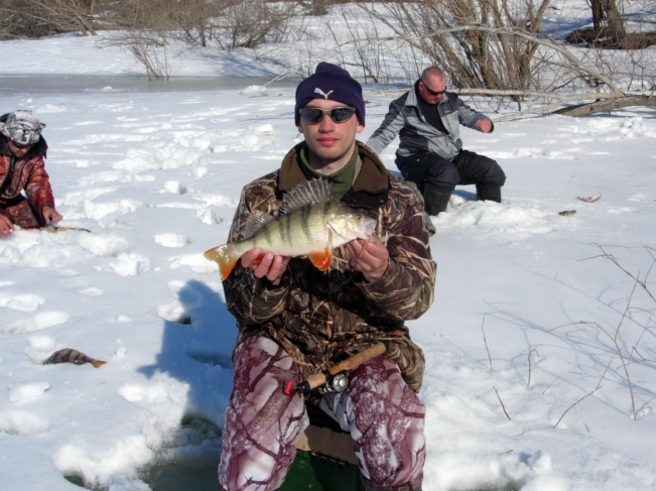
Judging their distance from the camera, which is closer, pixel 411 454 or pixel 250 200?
pixel 411 454

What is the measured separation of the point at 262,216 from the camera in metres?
2.08

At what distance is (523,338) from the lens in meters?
3.15

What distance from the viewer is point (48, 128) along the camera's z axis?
29.0ft

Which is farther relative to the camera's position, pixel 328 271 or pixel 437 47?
pixel 437 47

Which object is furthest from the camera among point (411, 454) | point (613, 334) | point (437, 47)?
point (437, 47)

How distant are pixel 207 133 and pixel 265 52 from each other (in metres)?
12.8

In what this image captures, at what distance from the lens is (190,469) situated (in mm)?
2368

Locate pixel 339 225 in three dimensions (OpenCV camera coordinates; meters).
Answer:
(0.03, -0.06, 1.80)

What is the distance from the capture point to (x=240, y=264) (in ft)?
7.24

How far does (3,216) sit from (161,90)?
34.9ft

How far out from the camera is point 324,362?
88.9 inches

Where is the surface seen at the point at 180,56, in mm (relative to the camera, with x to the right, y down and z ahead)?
(-5139, -6580, 21473)

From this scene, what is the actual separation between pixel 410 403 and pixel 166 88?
47.0 feet

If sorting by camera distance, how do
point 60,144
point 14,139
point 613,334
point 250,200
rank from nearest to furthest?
1. point 250,200
2. point 613,334
3. point 14,139
4. point 60,144

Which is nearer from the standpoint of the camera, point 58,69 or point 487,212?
point 487,212

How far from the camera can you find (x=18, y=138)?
4.45 meters

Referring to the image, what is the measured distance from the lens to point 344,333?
2.27 meters

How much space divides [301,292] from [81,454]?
103cm

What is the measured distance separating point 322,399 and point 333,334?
24 cm

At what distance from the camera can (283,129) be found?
8.93 m

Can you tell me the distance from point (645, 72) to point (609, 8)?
1685mm

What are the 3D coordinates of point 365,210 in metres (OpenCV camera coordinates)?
(0.14, -0.13, 2.25)
